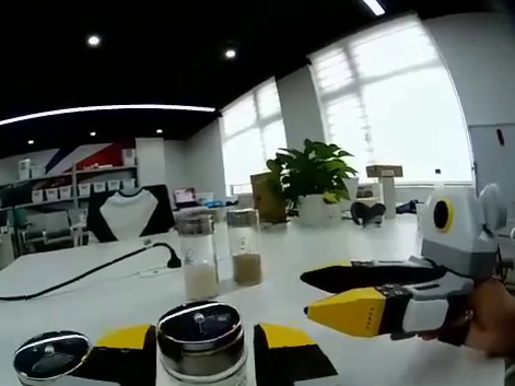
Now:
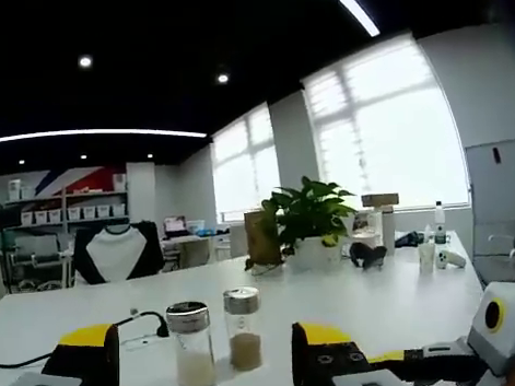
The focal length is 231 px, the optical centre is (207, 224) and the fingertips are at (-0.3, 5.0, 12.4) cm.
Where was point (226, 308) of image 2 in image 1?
[229, 223]
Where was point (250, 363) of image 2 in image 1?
[252, 279]
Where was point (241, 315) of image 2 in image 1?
[241, 230]
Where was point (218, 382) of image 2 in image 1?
[221, 293]
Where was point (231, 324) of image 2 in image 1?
[233, 244]
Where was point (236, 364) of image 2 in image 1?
[238, 281]
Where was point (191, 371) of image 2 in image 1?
[198, 276]
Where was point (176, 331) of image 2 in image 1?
[184, 240]
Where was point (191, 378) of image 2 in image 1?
[198, 285]
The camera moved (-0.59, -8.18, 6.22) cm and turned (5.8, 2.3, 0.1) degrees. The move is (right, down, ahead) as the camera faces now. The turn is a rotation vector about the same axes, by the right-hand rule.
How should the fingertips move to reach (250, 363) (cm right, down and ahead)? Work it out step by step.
In image 1: (252, 279)
Lens distortion: too large to triangulate
Depth ≈ 29.5 cm
Right of the camera ≈ 6.5 cm
Down from the camera ≈ 20.7 cm
Offset = (right, down, depth) - fingertips = (6.5, 20.7, 29.5) - (-0.3, 5.0, 12.4) = (6.8, 15.7, 17.1) cm
Would closing now pinch that exact spot? no
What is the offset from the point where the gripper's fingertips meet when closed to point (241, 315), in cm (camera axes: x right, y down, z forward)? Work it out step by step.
In image 1: (241, 230)
Lens distortion: too large to triangulate
Depth ≈ 29.5 cm
Right of the camera ≈ 4.6 cm
Down from the camera ≈ 12.3 cm
Offset = (right, down, depth) - fingertips = (4.6, 12.3, 29.5) - (-0.3, 5.0, 12.4) = (4.9, 7.3, 17.1) cm
Would closing now pinch that exact spot? no
